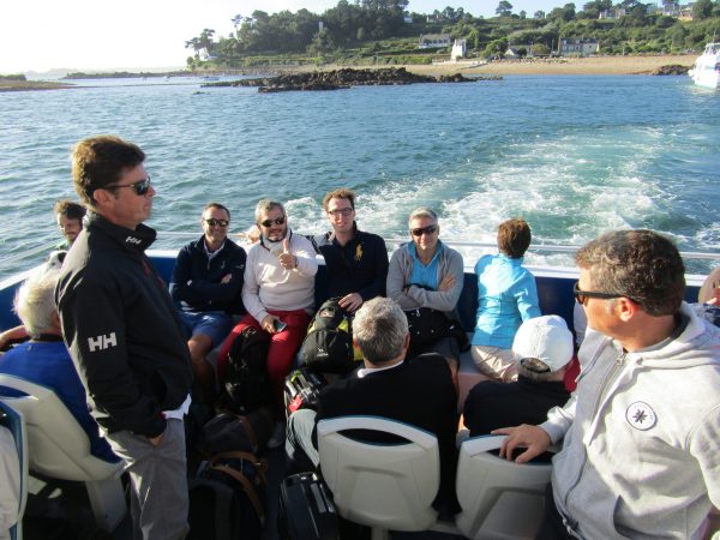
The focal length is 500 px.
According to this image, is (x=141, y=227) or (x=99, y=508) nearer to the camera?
(x=141, y=227)

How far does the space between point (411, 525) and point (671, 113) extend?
24975mm

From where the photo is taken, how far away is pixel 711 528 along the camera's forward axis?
3.95ft

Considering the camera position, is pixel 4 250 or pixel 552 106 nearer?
pixel 4 250

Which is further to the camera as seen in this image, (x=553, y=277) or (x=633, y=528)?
(x=553, y=277)

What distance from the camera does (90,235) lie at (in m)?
1.47

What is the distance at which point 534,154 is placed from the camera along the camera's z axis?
11.6 metres

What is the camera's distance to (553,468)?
1.39m

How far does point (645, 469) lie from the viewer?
1146 mm

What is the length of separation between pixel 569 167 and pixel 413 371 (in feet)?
30.9

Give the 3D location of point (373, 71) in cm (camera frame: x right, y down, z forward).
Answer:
(163, -2351, 5866)

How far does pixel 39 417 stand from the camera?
1597mm

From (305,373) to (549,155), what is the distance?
10.6 meters

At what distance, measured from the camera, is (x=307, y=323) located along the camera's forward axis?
9.78 ft

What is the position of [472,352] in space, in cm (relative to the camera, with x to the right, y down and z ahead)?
(62, 45, 272)

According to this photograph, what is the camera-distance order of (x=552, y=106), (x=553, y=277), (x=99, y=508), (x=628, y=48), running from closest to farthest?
(x=99, y=508) < (x=553, y=277) < (x=552, y=106) < (x=628, y=48)

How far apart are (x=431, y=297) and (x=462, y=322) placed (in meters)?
0.54

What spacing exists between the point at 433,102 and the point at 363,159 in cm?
1944

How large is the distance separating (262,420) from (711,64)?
4362cm

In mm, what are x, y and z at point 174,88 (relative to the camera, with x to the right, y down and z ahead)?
(-25700, -25201, 68688)

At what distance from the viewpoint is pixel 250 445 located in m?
2.24

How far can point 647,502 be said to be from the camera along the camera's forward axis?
1167 millimetres

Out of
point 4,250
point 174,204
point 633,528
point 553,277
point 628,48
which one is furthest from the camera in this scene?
point 628,48
